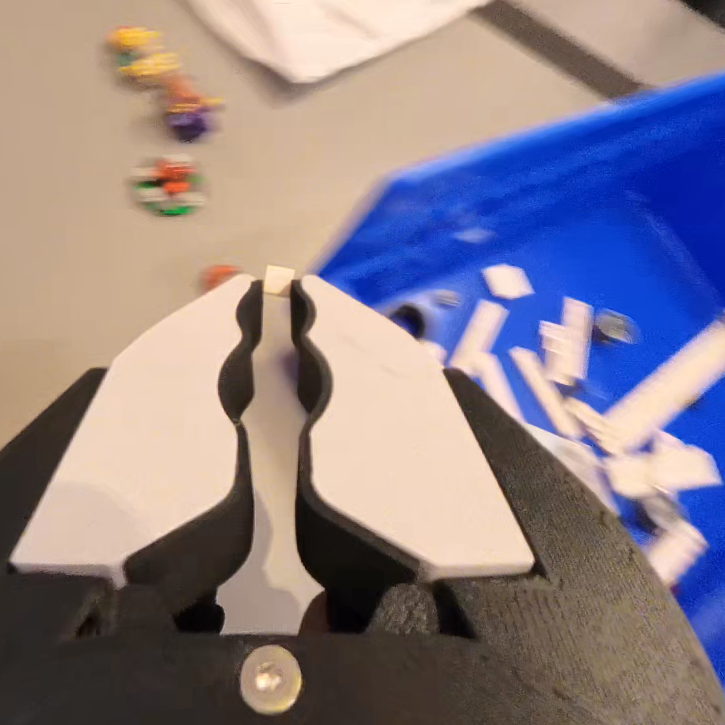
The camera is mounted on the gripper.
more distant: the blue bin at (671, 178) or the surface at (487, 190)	the blue bin at (671, 178)
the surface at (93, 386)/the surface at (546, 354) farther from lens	the surface at (546, 354)
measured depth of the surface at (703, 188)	13.8 inches
